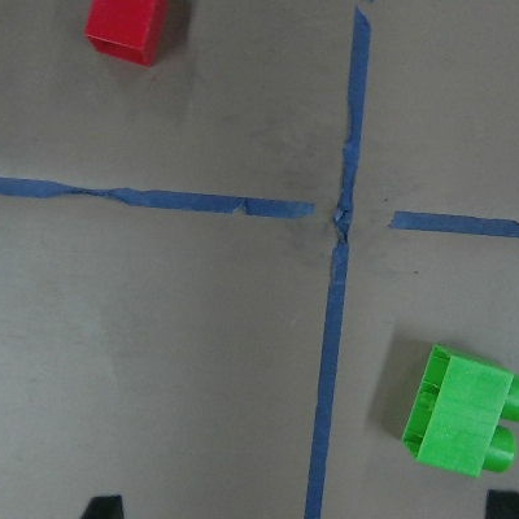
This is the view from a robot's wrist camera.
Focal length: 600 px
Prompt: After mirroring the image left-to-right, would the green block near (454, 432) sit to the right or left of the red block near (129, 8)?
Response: Left.

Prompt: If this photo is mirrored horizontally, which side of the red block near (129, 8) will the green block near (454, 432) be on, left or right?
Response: Left.

